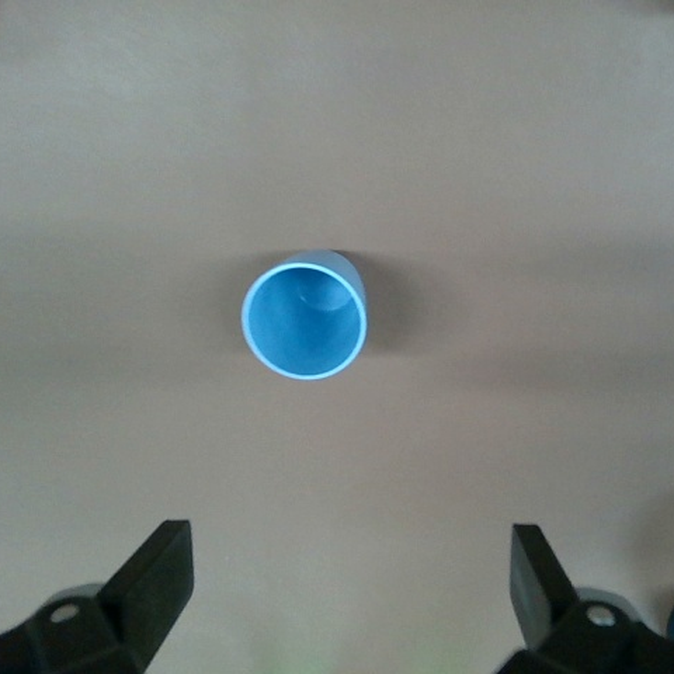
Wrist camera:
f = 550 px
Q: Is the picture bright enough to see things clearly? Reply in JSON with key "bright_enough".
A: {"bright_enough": true}
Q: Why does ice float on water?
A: Ice floats because it is less dense than liquid water.
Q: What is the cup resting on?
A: The cup is resting on a plain greyish surface.
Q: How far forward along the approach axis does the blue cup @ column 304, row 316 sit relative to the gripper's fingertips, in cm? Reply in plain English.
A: 28.2 centimetres in the pointing direction.
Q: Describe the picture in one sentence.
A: A blue cup stands open end up on a plain greyish surface, with two black gripper fingers reaching in from the bottom corners.
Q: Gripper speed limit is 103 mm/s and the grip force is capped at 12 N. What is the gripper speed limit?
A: 103 mm/s
